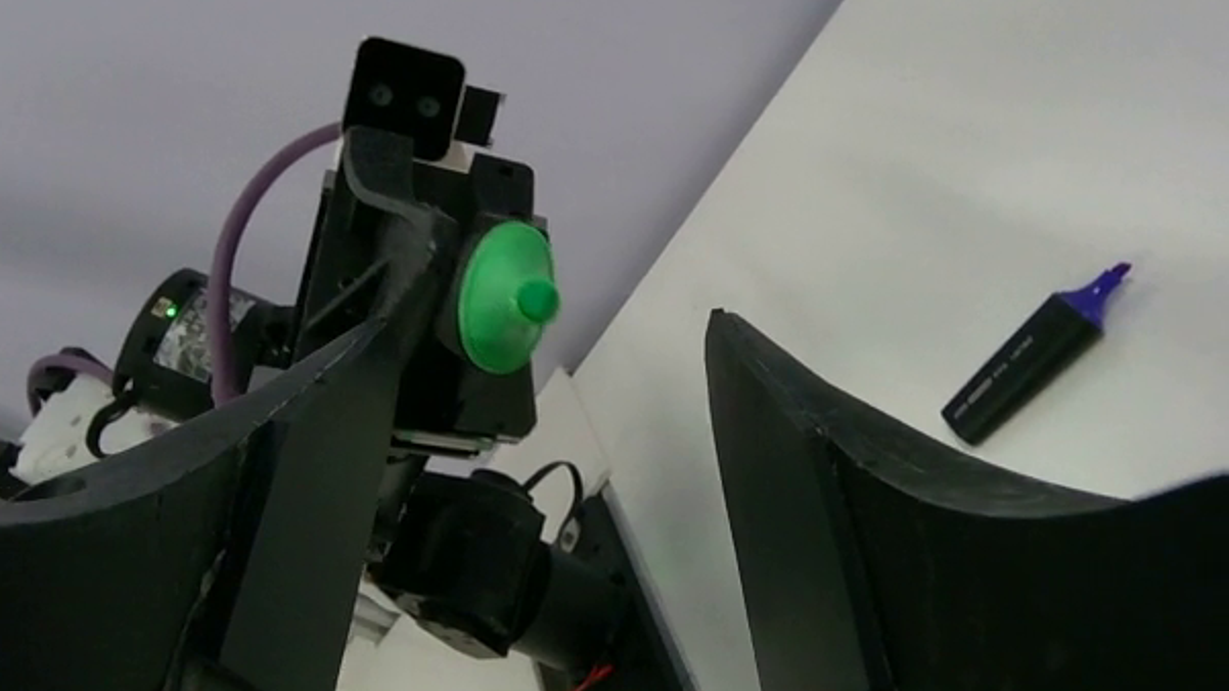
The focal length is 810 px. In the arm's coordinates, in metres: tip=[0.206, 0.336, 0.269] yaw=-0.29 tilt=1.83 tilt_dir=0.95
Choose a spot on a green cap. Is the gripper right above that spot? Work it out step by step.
Green cap: pixel (508, 299)
Where the gripper would land: (550, 337)
Offset right in the picture ~ 0.007 m (as if seen from straight overhead; perspective puts the point's pixel left of the landing spot)
Offset up in the picture ~ -0.010 m (as if seen from straight overhead; perspective puts the point's pixel above the landing spot)
Picture right, in the arm's axes = (cos(yaw), sin(yaw)) = (cos(-0.29), sin(-0.29)) = (0.958, -0.286)
Picture up, in the arm's axes = (-sin(yaw), cos(yaw)) = (0.286, 0.958)
Move = offset right * picture right + offset up * picture up = 0.007 * (0.958, -0.286) + (-0.010) * (0.286, 0.958) = (0.004, -0.012) m
Goal = tip + move = (0.206, 0.336) + (0.004, -0.012) = (0.210, 0.324) m
Length of the move = sqrt(0.004**2 + (-0.012)**2) = 0.013 m
Lined up (within 0.02 m)? 0.013 < 0.02, so yes
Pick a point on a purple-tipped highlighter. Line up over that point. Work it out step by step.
Purple-tipped highlighter: pixel (1062, 328)
Where the gripper would land: (550, 337)
Offset right in the picture ~ 0.051 m
Offset up in the picture ~ 0.155 m
Picture right, in the arm's axes = (cos(yaw), sin(yaw)) = (cos(-0.29), sin(-0.29)) = (0.958, -0.286)
Picture up, in the arm's axes = (-sin(yaw), cos(yaw)) = (0.286, 0.958)
Move = offset right * picture right + offset up * picture up = 0.051 * (0.958, -0.286) + 0.155 * (0.286, 0.958) = (0.093, 0.134) m
Goal = tip + move = (0.206, 0.336) + (0.093, 0.134) = (0.299, 0.470) m
Length of the move = sqrt(0.093**2 + 0.134**2) = 0.163 m
Lined up already (within 0.02 m)? 0.163 >= 0.02, so no
